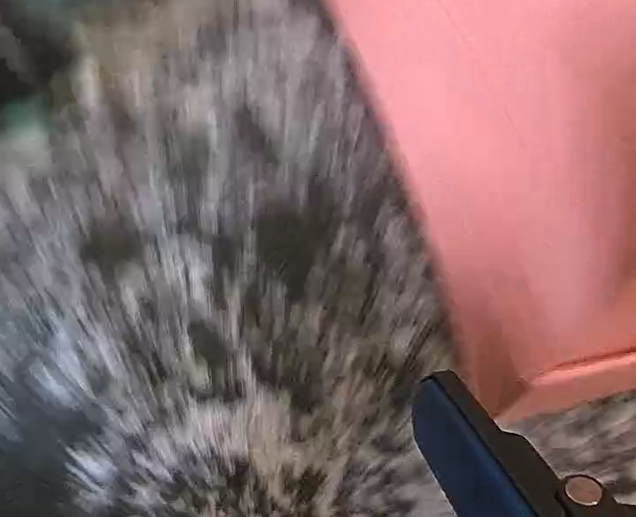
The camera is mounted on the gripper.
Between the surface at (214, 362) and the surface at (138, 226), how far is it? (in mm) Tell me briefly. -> I'd say 49 mm.
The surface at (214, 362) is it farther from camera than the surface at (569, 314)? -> Yes.
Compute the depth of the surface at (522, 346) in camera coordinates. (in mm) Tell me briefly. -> It's 121 mm away.
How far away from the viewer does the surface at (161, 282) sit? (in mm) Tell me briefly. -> Estimated at 149 mm.
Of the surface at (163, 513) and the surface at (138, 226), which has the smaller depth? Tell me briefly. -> The surface at (163, 513) is closer.
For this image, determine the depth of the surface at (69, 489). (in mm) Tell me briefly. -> The depth is 110 mm.
